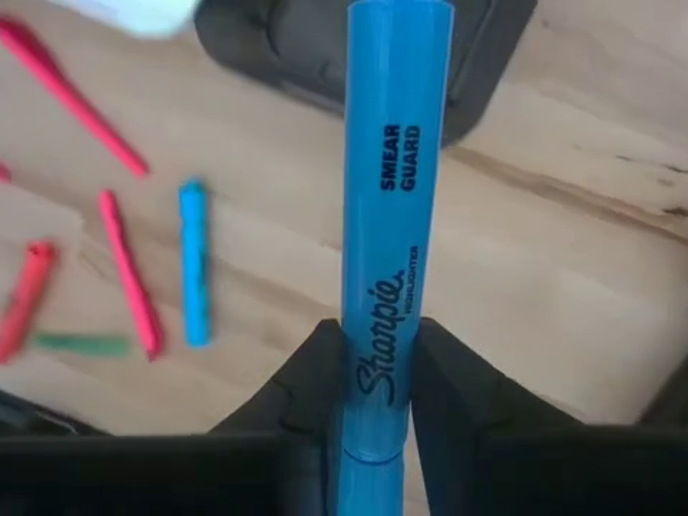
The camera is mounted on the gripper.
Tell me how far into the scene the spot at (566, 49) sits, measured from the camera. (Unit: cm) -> 27.0 cm
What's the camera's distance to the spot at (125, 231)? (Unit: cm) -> 33.8 cm
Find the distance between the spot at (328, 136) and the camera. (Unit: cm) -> 30.1 cm
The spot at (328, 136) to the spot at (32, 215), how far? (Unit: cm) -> 23.5 cm
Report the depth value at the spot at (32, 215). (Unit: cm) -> 34.3 cm
